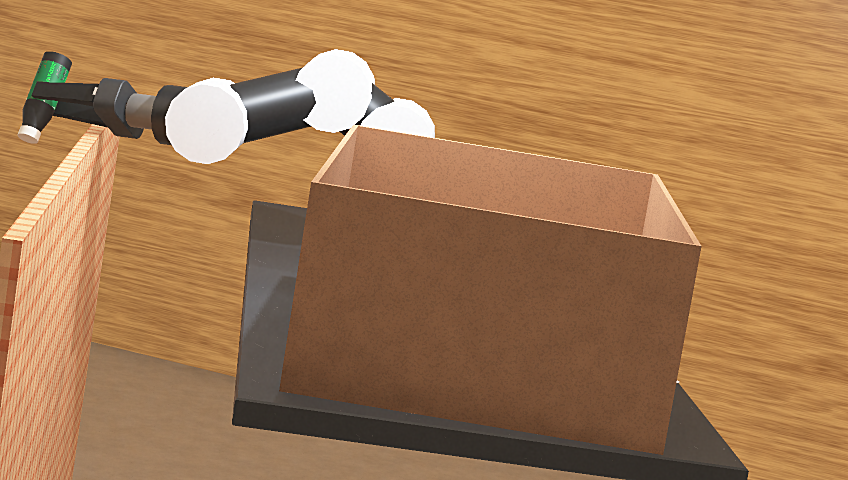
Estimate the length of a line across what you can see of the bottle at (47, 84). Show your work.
True span ≈ 13.6 cm
Endpoints: (26, 141), (59, 53)
Apparent span = √((59 - 26)² + (141 - 53)²) = 94 px
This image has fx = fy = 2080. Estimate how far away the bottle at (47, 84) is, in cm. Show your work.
Depth = focal length · true span / apparent span = 2080 · 13.6 / 94 = 300.9 cm
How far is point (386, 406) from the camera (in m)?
2.13
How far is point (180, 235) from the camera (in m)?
5.65
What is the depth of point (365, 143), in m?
2.69
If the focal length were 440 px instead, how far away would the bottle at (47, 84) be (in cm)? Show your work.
Depth = focal length · true span / apparent span = 440 · 13.6 / 94 = 63.7 cm
